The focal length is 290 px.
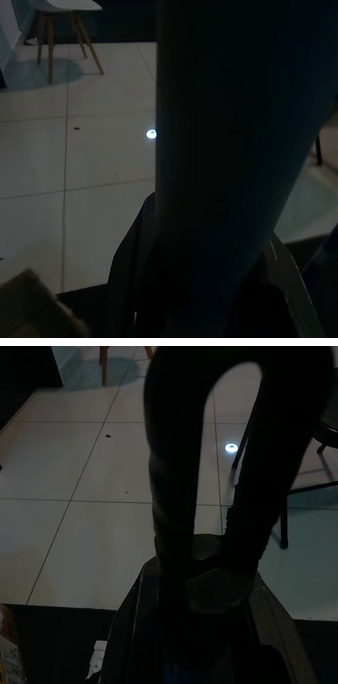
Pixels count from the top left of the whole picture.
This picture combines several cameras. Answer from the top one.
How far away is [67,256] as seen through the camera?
0.872 m

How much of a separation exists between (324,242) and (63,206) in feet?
2.781

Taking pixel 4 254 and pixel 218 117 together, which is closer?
pixel 218 117

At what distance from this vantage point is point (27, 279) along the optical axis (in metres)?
0.627

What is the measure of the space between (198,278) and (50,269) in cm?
89.5

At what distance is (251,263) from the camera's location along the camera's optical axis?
0.063 m

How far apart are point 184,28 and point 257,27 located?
1.1 cm

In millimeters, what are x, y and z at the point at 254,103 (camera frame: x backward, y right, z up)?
(-47, 14, 11)

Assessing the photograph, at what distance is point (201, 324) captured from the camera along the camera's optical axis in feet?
0.238

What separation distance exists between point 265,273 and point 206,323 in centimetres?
2.2

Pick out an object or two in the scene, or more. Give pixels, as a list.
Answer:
- handle [234, 141]

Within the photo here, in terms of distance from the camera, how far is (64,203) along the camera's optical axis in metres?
1.021

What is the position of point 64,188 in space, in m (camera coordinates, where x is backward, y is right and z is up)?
(-1.075, -0.386, -0.072)

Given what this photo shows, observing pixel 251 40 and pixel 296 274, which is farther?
pixel 296 274

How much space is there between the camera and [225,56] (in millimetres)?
45

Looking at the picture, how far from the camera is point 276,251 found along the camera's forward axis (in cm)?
6.8

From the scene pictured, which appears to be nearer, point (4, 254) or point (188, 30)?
point (188, 30)

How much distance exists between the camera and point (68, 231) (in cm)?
93.5
